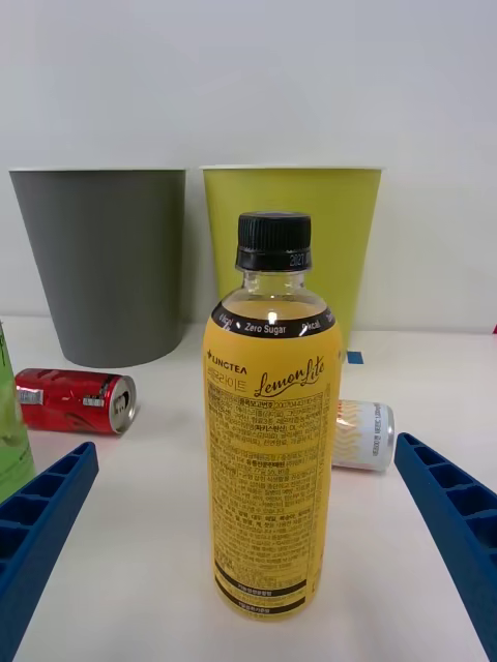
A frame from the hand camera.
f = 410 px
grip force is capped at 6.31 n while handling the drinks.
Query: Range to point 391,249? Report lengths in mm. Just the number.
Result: 565
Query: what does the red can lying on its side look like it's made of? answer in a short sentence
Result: it looks like it's made of metal.
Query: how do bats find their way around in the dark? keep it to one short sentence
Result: many bats use echolocation, listening for echoes of their own calls.
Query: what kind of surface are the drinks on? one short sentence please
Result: they're on a smooth white surface.
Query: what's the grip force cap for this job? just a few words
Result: 6.31 n
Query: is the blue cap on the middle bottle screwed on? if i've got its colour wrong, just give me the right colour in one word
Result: black
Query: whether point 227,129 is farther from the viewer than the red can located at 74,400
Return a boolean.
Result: True
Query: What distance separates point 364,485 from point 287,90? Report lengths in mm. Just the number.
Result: 457
